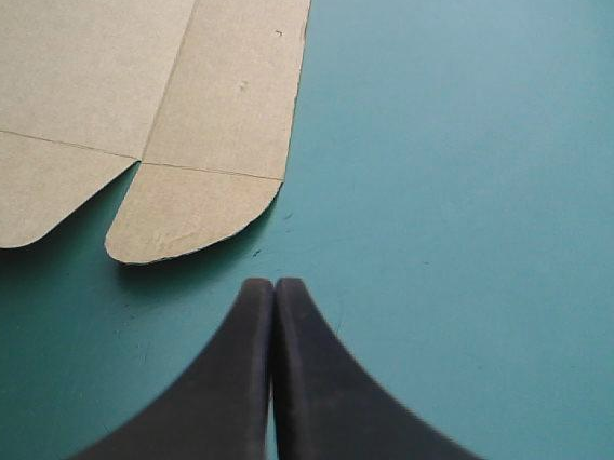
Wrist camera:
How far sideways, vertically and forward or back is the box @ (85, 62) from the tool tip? 5.7 in to the left, 0.3 in up, 12.7 in forward
